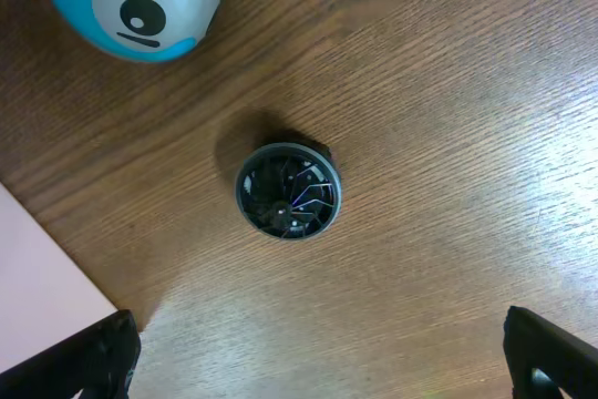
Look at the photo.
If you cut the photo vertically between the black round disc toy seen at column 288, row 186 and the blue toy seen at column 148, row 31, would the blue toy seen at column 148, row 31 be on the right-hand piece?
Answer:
no
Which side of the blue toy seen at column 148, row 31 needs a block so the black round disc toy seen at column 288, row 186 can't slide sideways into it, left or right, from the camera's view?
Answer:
right
